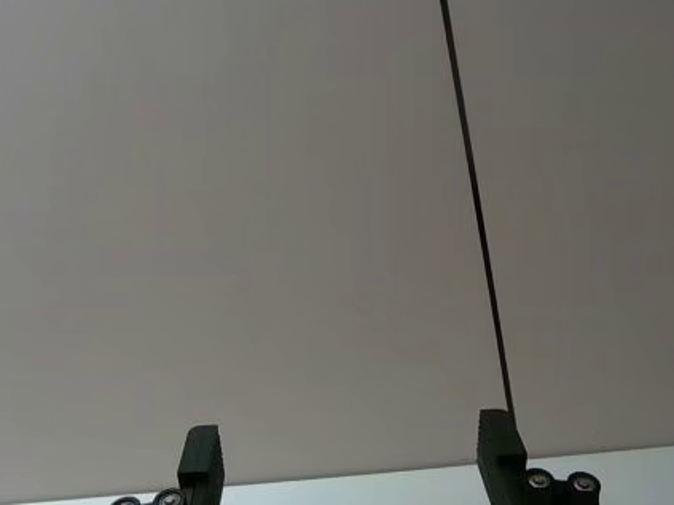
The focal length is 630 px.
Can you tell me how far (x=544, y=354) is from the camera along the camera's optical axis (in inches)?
17.52

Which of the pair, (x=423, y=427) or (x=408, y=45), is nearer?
(x=408, y=45)

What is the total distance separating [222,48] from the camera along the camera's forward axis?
394mm

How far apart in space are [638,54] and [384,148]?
15.7 centimetres

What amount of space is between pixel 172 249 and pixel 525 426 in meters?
0.293

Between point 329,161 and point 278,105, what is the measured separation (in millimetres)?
49

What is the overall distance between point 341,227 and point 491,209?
0.328 ft

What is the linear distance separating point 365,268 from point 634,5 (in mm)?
228

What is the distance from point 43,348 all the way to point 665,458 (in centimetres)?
48.5

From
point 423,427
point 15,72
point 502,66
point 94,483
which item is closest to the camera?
point 502,66

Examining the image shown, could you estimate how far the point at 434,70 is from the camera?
15.00 inches

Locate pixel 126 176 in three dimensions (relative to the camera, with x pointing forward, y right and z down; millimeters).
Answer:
(438, -147, -54)

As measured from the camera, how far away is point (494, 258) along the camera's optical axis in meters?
0.422

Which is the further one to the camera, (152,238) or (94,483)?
(94,483)

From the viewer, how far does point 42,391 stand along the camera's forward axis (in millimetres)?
526

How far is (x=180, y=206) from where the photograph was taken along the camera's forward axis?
44.2 cm

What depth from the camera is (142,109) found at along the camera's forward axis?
1.370ft

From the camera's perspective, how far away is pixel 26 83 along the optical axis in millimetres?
422

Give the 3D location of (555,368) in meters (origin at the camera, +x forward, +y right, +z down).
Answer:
(0.448, 0.156, 0.083)

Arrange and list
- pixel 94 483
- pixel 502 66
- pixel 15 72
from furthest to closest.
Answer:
pixel 94 483 > pixel 15 72 > pixel 502 66

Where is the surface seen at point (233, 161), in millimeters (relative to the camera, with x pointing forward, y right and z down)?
(422, -70, -61)

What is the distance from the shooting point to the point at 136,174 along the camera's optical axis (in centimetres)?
43.7
